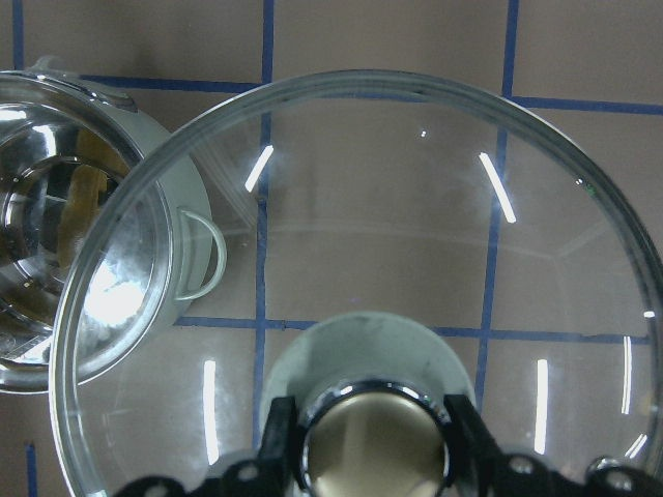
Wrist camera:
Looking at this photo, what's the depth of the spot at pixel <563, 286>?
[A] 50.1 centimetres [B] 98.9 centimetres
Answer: [A]
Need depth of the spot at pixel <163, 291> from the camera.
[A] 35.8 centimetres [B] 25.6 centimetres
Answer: [A]
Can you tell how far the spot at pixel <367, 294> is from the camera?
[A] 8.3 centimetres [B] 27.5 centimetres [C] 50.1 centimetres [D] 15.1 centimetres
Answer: [C]
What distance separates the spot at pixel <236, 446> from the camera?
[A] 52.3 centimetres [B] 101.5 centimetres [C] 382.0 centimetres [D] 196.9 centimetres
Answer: [A]
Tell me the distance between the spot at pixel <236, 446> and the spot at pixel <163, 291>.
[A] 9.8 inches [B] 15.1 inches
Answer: [A]
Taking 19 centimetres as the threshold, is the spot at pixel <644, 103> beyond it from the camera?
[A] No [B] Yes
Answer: [B]
